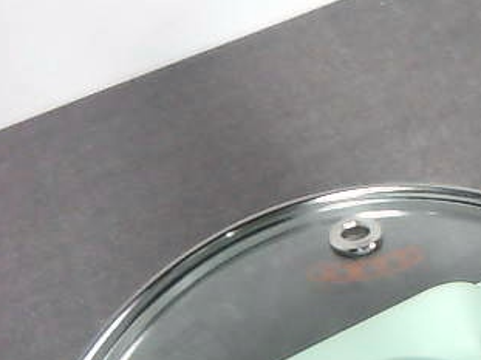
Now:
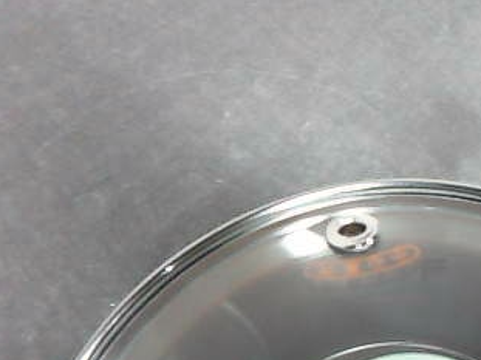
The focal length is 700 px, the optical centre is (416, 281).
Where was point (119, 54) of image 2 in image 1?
out of view
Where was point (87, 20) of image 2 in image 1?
out of view
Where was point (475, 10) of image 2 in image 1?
out of view
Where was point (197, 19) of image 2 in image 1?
out of view
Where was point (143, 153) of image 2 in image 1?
out of view
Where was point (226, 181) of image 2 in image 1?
out of view
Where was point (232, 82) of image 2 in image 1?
out of view
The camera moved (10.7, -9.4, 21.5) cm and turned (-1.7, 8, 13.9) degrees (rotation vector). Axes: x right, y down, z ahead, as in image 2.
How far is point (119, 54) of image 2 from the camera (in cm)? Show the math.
Same point in image 1: out of view, so can't triangulate
Depth by eye ≈ 37.9 cm
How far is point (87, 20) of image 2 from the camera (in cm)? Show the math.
Same point in image 1: out of view, so can't triangulate
Depth by eye ≈ 38.9 cm
